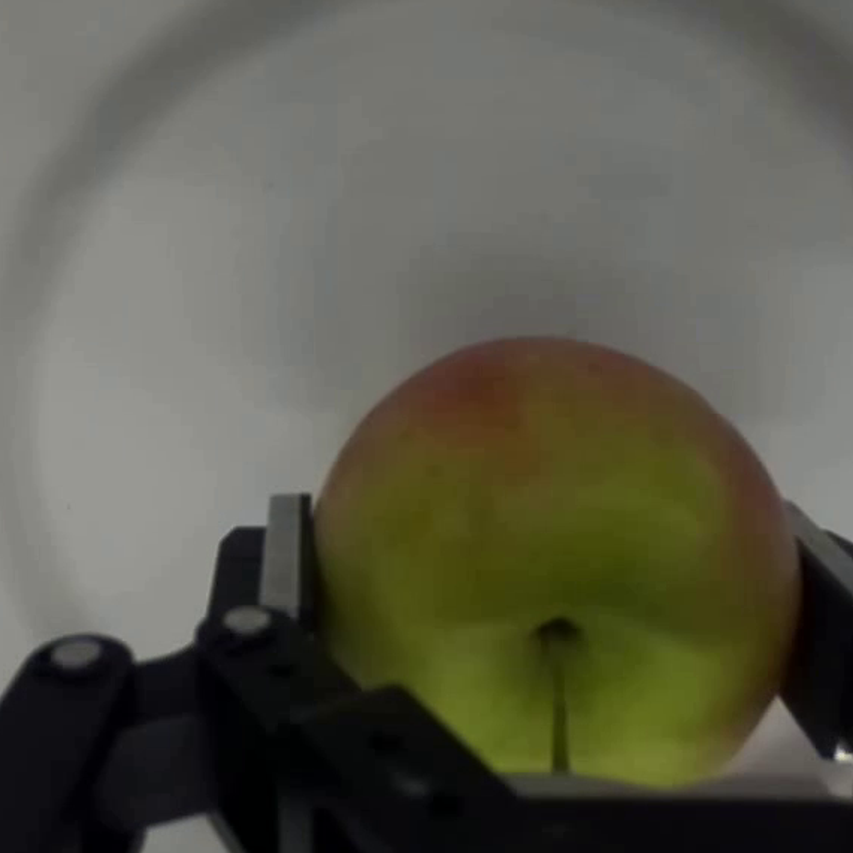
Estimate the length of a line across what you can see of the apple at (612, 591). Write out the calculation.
Physical size ≈ 6.7 cm
Edge pixels: (357, 427), (774, 695)
Size in pixels = sqrt((774 - 357)^2 + (695 - 427)^2) = 496 px
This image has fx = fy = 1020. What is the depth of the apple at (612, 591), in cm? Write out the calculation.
Distance = focal length * physical size / size in pixels = 1020 * 6.7 / 496 = 13.8 cm
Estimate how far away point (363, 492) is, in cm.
14.1
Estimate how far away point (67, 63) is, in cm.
16.8
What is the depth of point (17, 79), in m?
0.169
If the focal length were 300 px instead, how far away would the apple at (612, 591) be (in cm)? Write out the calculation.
Distance = focal length * physical size / size in pixels = 300 * 6.7 / 496 = 4.1 cm
